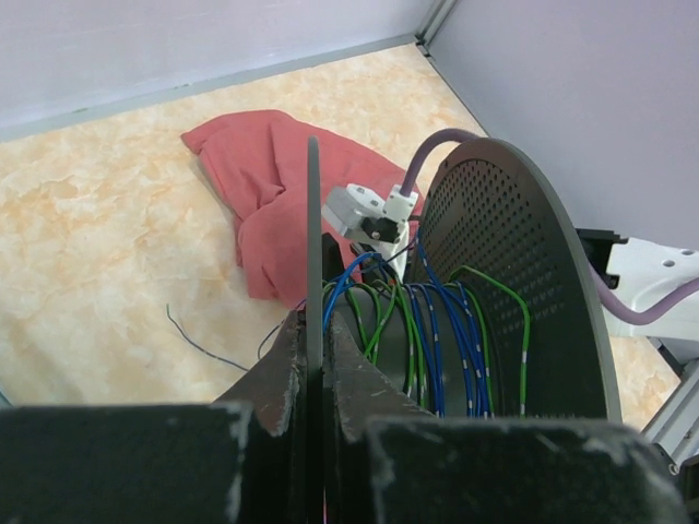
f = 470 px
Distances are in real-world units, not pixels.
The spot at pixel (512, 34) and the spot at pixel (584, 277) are 80 cm apart.
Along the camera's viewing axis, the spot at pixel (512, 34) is 80 cm out.
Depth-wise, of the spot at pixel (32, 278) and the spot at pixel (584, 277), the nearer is the spot at pixel (584, 277).
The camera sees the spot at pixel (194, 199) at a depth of 56 cm.
